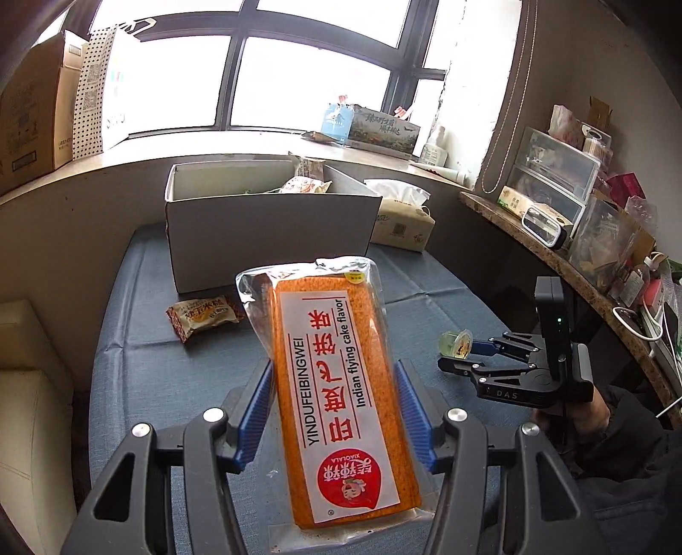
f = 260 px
As the crow flies, the surface at (555, 316) to the surface at (292, 421) is 8.4 inches.
As the crow flies, the surface at (306, 250) to the surface at (133, 167) is 14.3 inches.
As the crow flies, the surface at (375, 243) to the surface at (518, 419) is 15.5 inches.
